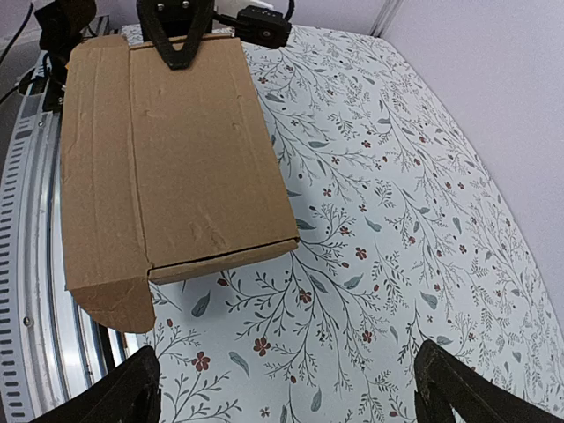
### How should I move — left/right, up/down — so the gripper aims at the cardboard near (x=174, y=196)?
About 0.065 m left and 0.023 m up.

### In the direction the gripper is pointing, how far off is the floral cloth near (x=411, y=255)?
Around 0.264 m to go.

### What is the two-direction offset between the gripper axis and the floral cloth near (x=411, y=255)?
It's 0.179 m right and 0.133 m down.

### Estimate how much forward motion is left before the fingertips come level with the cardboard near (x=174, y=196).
Something like 0.097 m.

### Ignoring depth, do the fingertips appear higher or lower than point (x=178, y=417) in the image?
In the image, the fingertips appear higher than point (x=178, y=417).

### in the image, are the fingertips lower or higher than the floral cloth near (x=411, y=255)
The fingertips are lower in the image.

